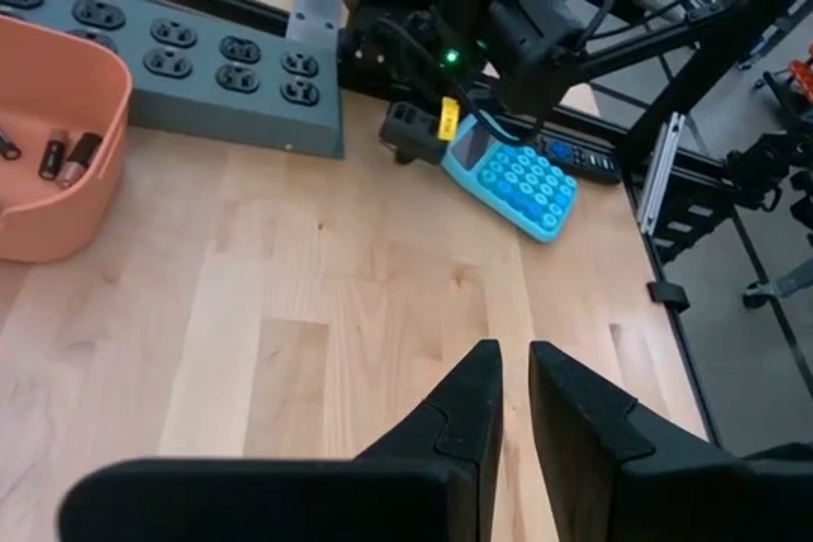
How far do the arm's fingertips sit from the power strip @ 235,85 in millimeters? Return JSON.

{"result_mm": 411}

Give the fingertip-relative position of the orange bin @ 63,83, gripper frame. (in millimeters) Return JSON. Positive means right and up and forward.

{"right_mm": -301, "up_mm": 67, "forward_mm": 265}

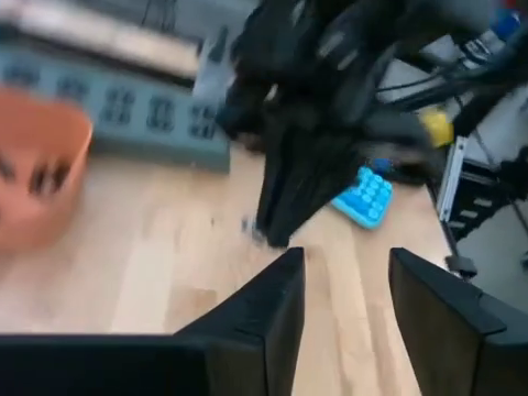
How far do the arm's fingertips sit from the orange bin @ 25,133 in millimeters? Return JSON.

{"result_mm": 425}

